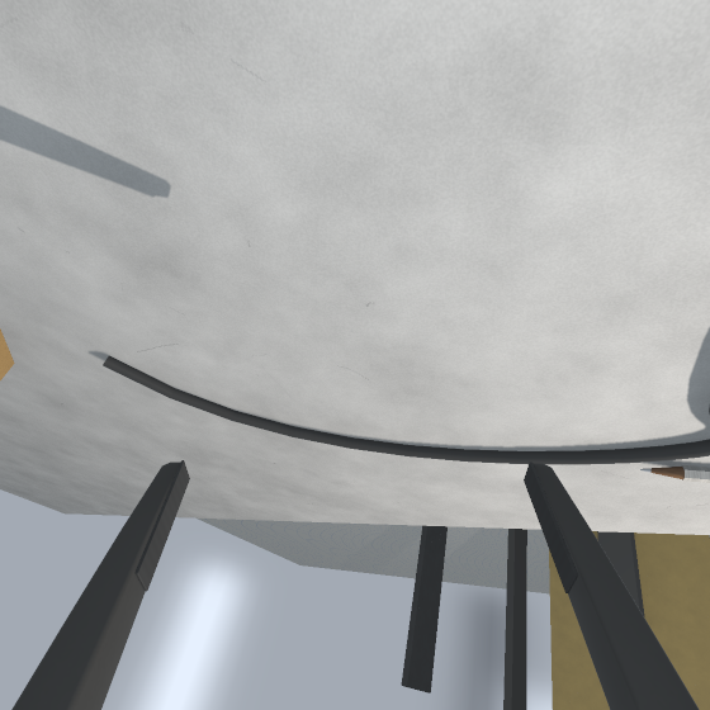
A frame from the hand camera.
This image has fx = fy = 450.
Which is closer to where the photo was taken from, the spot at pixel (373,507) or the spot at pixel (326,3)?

The spot at pixel (326,3).

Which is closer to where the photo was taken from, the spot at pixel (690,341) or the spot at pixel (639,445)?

The spot at pixel (690,341).

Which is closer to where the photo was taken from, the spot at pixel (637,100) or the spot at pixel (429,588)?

The spot at pixel (637,100).

